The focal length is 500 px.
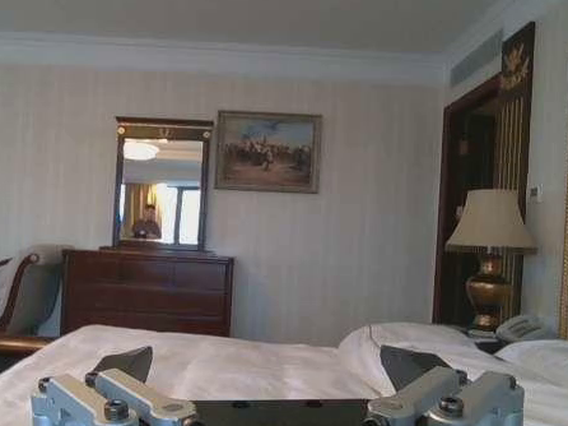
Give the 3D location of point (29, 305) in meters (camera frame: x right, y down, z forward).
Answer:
(-1.592, 0.577, 2.999)

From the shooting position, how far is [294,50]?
379.4cm

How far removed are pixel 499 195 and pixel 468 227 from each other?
0.21 m

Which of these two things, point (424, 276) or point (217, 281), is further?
point (424, 276)

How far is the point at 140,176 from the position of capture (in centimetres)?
362.0

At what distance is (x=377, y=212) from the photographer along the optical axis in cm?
381.2

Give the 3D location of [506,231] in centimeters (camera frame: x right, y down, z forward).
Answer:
(105.1, 9.1, 248.9)

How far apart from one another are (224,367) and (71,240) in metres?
2.60

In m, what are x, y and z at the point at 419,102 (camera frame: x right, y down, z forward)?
(0.996, -0.814, 3.886)

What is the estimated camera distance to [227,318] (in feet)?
10.52

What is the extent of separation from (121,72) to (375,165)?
1.99 meters

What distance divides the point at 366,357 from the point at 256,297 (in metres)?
2.24

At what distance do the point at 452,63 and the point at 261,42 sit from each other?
1.38m

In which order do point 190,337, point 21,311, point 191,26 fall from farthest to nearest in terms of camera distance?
point 191,26
point 21,311
point 190,337

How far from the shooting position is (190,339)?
1699 mm

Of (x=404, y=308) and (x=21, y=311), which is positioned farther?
(x=404, y=308)

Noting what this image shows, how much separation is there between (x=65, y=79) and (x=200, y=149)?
3.682ft

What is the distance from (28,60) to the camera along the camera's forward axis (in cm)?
360.4

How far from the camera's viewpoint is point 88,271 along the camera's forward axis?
313.8 centimetres

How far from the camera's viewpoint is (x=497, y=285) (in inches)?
99.33

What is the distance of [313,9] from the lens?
3.18 meters

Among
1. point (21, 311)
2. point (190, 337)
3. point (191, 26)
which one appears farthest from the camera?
point (191, 26)

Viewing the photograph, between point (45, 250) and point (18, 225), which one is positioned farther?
point (18, 225)
